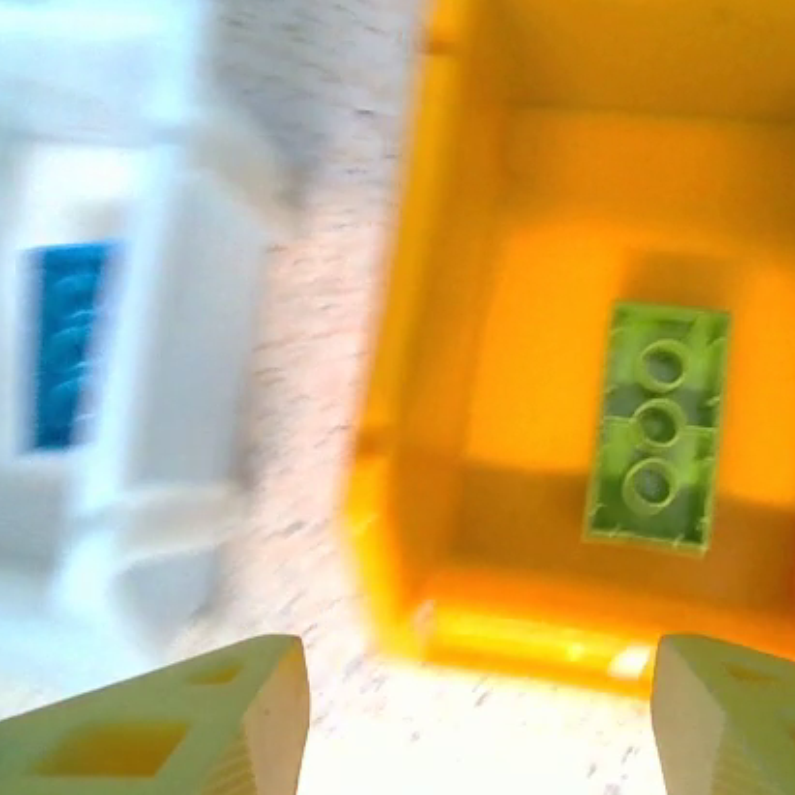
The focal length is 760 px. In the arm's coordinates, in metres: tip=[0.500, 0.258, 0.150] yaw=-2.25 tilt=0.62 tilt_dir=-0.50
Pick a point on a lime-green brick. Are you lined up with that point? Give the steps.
Lime-green brick: at (658, 422)
Where the gripper would land if lowered straight down: (529, 586)
Offset right in the picture ≈ 0.035 m
Offset up in the picture ≈ 0.041 m
Picture right, in the arm's axes = (cos(yaw), sin(yaw)) = (cos(-2.25), sin(-2.25)) = (-0.628, -0.778)
Picture up, in the arm's axes = (-sin(yaw), cos(yaw)) = (0.778, -0.628)
Move = offset right × picture right + offset up × picture up = 0.035 × (-0.628, -0.778) + 0.041 × (0.778, -0.628) = (0.010, -0.053) m
Target = tip + move = (0.500, 0.258) + (0.010, -0.053) = (0.510, 0.205) m
Distance to move = √(0.010² + (-0.053)²) = 0.054 m
Lined up (within 0.02 m)? 0.054 ≥ 0.02, so no
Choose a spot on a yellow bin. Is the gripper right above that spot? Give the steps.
Yellow bin: at (395, 401)
Where the gripper would land if lowered straight down: (529, 586)
Offset right in the picture ≈ -0.024 m
Offset up in the picture ≈ 0.042 m
Picture right, in the arm's axes = (cos(yaw), sin(yaw)) = (cos(-2.25), sin(-2.25)) = (-0.628, -0.778)
Picture up, in the arm's axes = (-sin(yaw), cos(yaw)) = (0.778, -0.628)
Move = offset right × picture right + offset up × picture up = -0.024 × (-0.628, -0.778) + 0.042 × (0.778, -0.628) = (0.048, -0.008) m
Target = tip + move = (0.500, 0.258) + (0.048, -0.008) = (0.548, 0.250) m
Distance to move = √(0.048² + (-0.008)²) = 0.049 m
Lined up (within 0.02 m)? 0.049 ≥ 0.02, so no
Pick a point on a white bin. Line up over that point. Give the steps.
White bin: at (175, 306)
Where the gripper would land if lowered straight down: (529, 586)
Offset right in the picture ≈ -0.080 m
Offset up in the picture ≈ 0.068 m
Picture right, in the arm's axes = (cos(yaw), sin(yaw)) = (cos(-2.25), sin(-2.25)) = (-0.628, -0.778)
Picture up, in the arm's axes = (-sin(yaw), cos(yaw)) = (0.778, -0.628)
Move = offset right × picture right + offset up × picture up = -0.080 × (-0.628, -0.778) + 0.068 × (0.778, -0.628) = (0.103, 0.020) m
Target = tip + move = (0.500, 0.258) + (0.103, 0.020) = (0.603, 0.278) m
Distance to move = √(0.103² + 0.020²) = 0.105 m
Lined up before moving (within 0.02 m)? 0.105 ≥ 0.02, so no
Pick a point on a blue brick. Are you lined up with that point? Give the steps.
Blue brick: at (68, 343)
Where the gripper would land if lowered straight down: (529, 586)
Offset right in the picture ≈ -0.138 m
Offset up in the picture ≈ 0.071 m
Picture right, in the arm's axes = (cos(yaw), sin(yaw)) = (cos(-2.25), sin(-2.25)) = (-0.628, -0.778)
Picture up, in the arm's axes = (-sin(yaw), cos(yaw)) = (0.778, -0.628)
Move = offset right × picture right + offset up × picture up = -0.138 × (-0.628, -0.778) + 0.071 × (0.778, -0.628) = (0.142, 0.063) m
Target = tip + move = (0.500, 0.258) + (0.142, 0.063) = (0.642, 0.321) m
Distance to move = √(0.142² + 0.063²) = 0.155 m
Lined up (within 0.02 m)? 0.155 ≥ 0.02, so no
